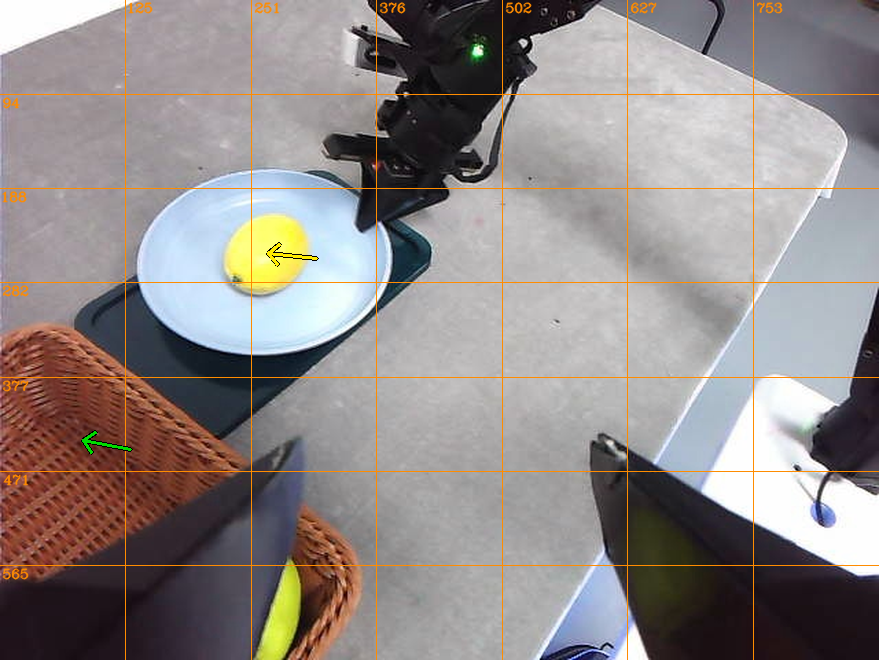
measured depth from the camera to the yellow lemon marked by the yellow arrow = 49.2 cm.
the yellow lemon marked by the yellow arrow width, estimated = 6.5 cm.
